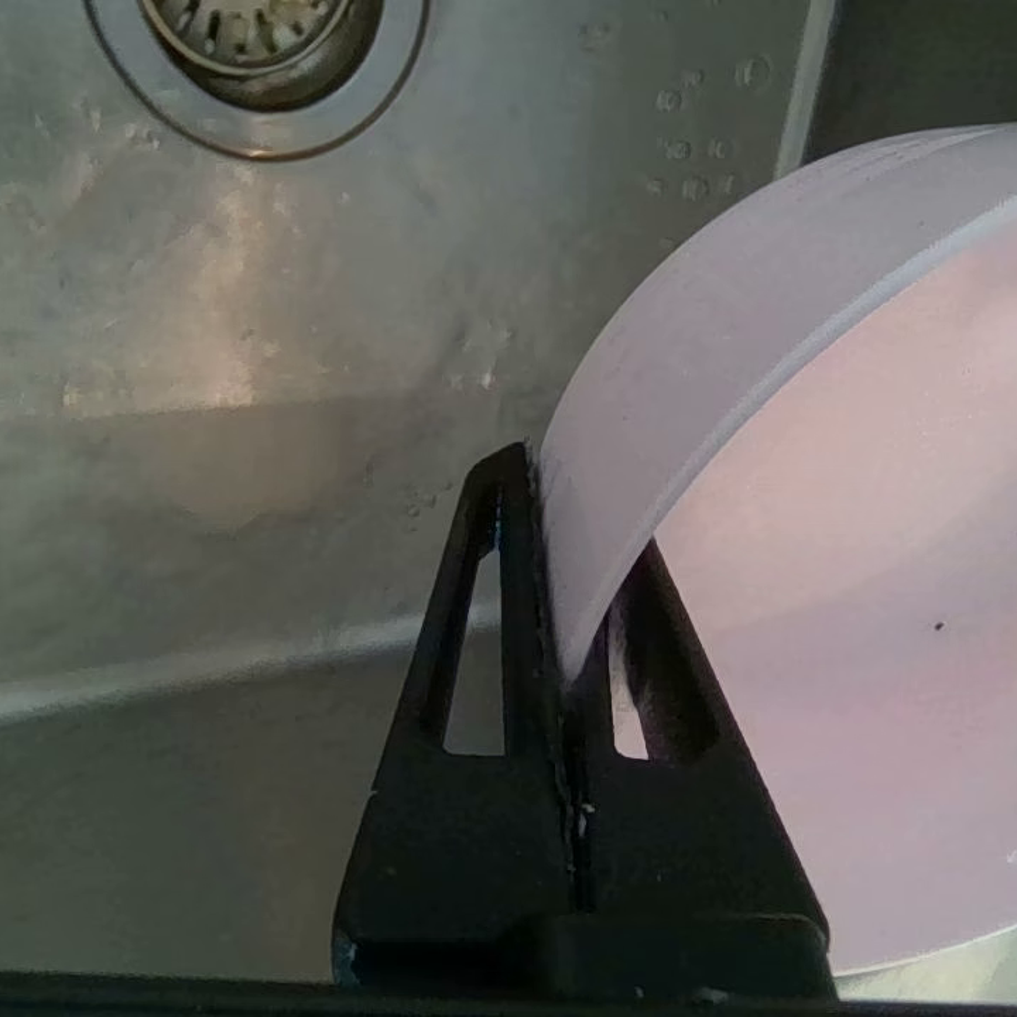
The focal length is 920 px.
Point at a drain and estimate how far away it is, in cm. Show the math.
Pixel: (269, 75)
Opposite edges: (127, 79), (403, 79)
Size in pixels = 403 - 127 = 276 px
Real size ≈ 9.6 cm
Distance from the camera = focal length × real size / size in pixels = 920 × 9.6 / 276 = 32.0 cm
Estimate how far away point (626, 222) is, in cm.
40.0
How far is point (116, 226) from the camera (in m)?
0.31
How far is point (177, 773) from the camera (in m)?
0.34
